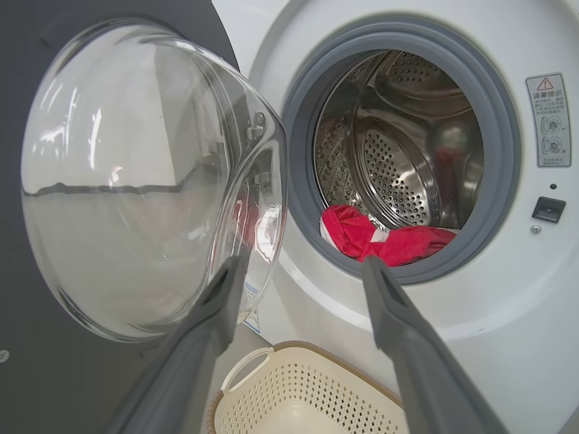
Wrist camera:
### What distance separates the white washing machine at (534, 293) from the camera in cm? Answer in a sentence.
The white washing machine at (534, 293) sits about 29.1 centimeters away.

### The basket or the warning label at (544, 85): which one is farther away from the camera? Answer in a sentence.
I think the basket.

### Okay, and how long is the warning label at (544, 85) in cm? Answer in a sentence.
It measures roughly 7.8 centimeters.

